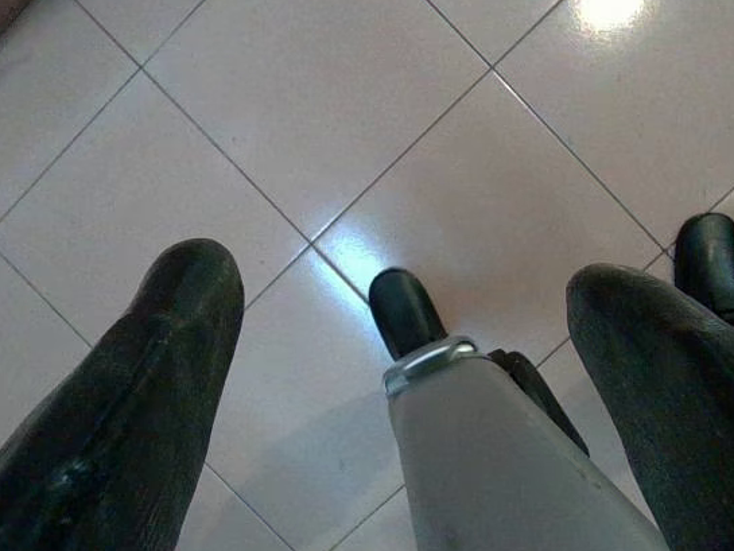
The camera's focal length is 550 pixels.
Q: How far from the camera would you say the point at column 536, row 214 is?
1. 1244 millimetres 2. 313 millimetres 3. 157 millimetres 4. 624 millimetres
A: 4.
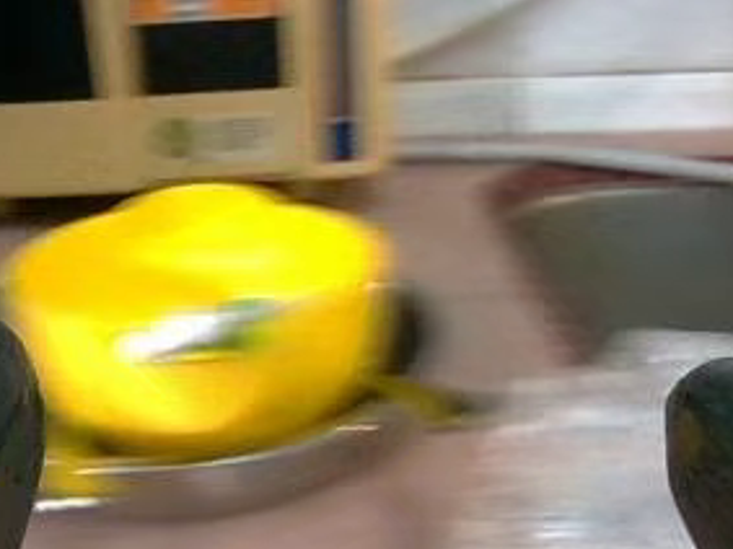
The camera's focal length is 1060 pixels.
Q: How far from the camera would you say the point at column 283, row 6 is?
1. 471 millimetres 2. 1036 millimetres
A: 1.
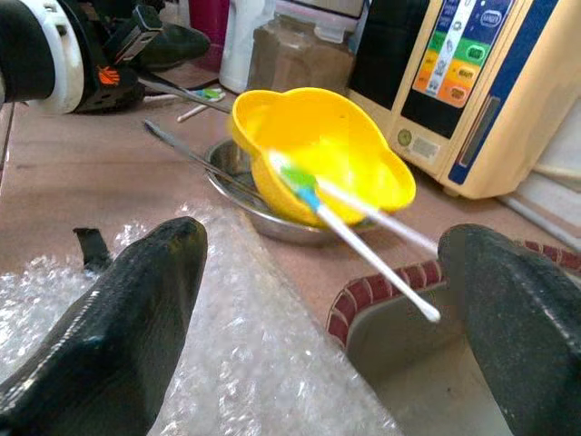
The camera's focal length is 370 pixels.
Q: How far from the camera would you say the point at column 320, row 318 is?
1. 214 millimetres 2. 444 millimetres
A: 1.
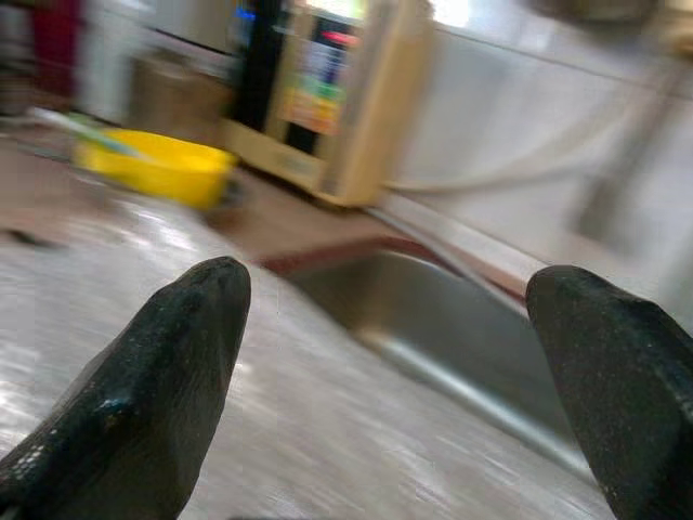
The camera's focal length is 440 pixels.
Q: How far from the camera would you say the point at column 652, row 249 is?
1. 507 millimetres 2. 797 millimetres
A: 1.
